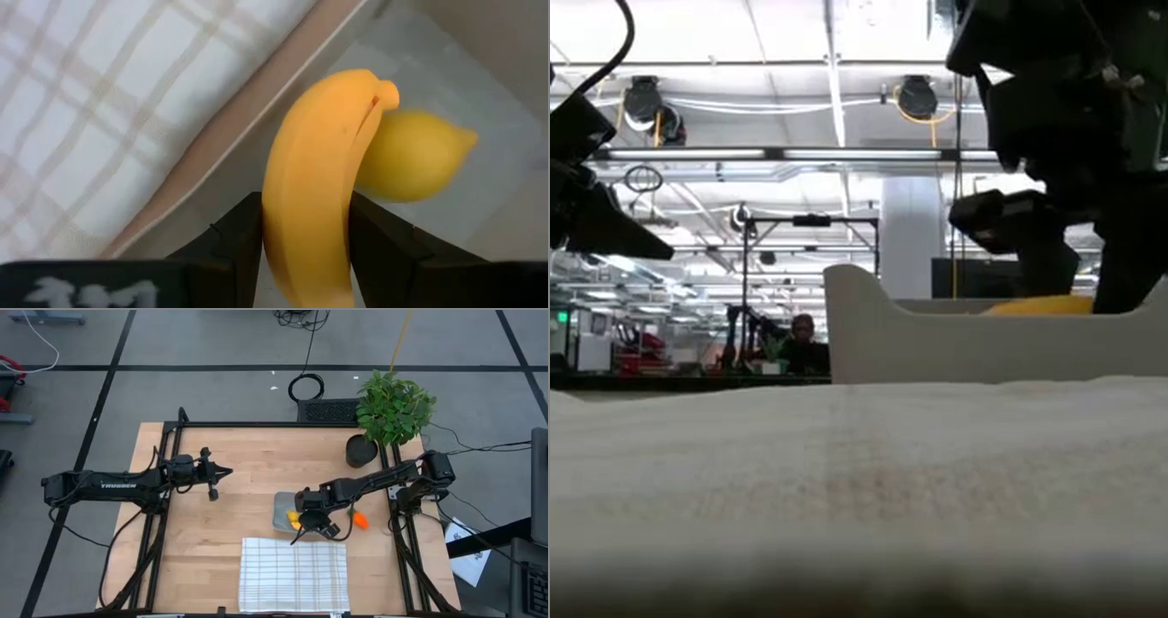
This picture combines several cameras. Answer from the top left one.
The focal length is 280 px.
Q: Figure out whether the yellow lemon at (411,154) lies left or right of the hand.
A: right
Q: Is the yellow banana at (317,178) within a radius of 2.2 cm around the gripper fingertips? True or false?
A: false
